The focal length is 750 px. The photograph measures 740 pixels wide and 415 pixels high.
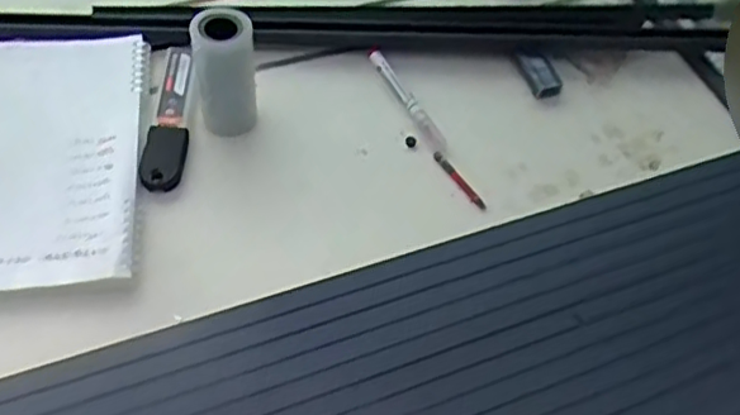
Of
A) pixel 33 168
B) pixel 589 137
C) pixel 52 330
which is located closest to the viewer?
pixel 52 330

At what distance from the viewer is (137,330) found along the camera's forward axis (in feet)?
1.760

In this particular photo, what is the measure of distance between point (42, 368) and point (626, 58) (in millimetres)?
590

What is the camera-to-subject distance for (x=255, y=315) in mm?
576

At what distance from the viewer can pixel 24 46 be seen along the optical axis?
2.199ft

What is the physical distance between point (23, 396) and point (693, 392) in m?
0.467

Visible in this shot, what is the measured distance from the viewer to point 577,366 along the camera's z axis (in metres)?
0.553

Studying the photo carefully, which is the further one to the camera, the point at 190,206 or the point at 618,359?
the point at 190,206

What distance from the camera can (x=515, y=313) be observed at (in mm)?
588

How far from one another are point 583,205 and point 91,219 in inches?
15.88

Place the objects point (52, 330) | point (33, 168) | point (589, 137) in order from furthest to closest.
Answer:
point (589, 137) → point (33, 168) → point (52, 330)

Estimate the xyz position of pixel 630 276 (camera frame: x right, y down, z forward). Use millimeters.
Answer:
(212, 56, 611)

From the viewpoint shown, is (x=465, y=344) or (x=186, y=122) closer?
(x=465, y=344)

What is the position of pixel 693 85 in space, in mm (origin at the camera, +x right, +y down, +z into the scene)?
(321, -121, 743)

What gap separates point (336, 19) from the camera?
2.783 feet

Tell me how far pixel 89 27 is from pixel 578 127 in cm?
46.5

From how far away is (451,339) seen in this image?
0.581 meters

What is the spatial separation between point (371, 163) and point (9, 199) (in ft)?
0.959

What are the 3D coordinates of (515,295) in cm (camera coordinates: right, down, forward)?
(11.5, 7.0, 59.7)

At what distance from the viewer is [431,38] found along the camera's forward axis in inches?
30.22

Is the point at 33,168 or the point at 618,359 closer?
the point at 618,359

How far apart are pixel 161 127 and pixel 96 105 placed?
0.058m

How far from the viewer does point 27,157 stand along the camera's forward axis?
0.602 meters
